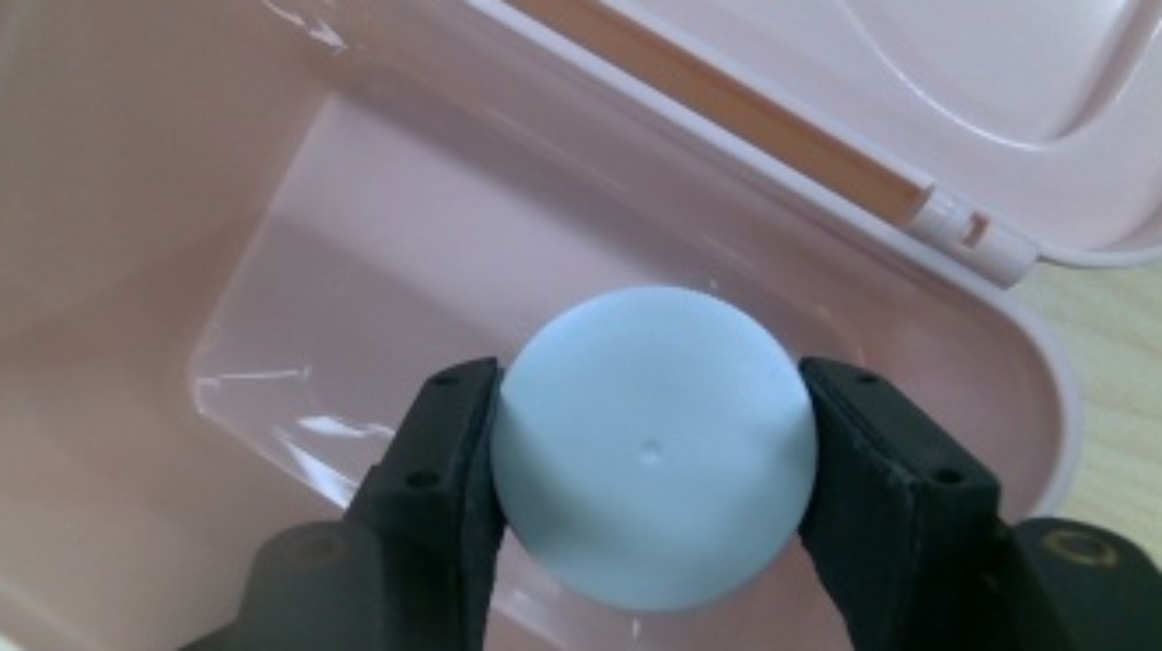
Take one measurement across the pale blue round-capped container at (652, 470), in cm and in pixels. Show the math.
True span ≈ 3.9 cm
Edge pixels: (539, 563), (769, 333)
Span in pixels = √((769 - 539)² + (563 - 333)²) = 325 px
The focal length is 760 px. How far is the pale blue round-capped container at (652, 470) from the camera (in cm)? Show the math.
Distance = focal length · true span / span in pixels = 760 · 3.9 / 325 = 9.1 cm
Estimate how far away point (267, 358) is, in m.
0.272
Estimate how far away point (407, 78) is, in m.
0.258
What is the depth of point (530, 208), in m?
0.257
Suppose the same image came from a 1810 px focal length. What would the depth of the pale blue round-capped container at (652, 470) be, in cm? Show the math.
Distance = focal length · true span / span in pixels = 1810 · 3.9 / 325 = 21.7 cm
